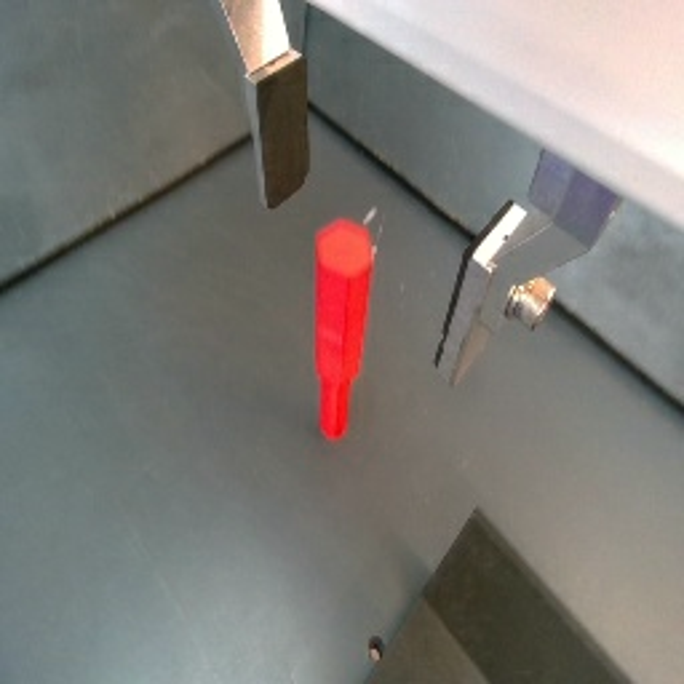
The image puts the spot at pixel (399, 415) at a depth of 241 millimeters.
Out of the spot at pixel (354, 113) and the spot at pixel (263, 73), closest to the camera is the spot at pixel (263, 73).
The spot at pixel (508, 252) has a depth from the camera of 104 millimeters.
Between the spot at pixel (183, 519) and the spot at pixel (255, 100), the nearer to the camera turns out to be the spot at pixel (255, 100).
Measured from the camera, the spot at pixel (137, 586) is 191 millimeters away.
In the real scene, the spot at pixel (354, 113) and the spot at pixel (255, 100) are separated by 254 millimeters, point to point.
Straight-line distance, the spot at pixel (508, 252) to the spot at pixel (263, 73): 78 millimeters.
